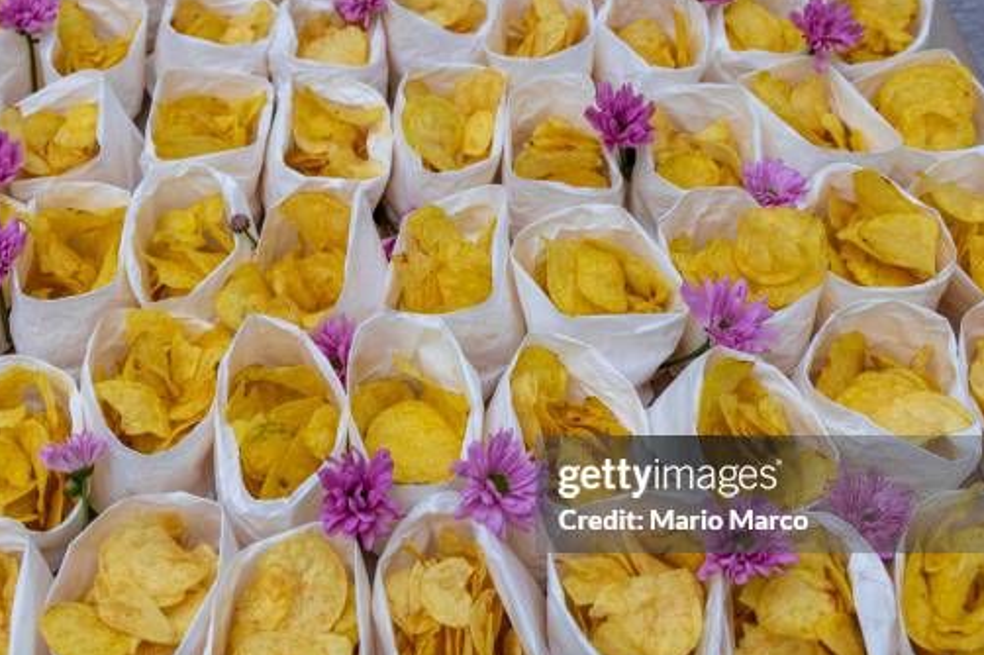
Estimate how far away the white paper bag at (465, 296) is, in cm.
97.2
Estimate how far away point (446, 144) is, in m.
1.087
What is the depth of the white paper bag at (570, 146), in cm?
111.0
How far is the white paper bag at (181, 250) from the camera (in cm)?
101.8
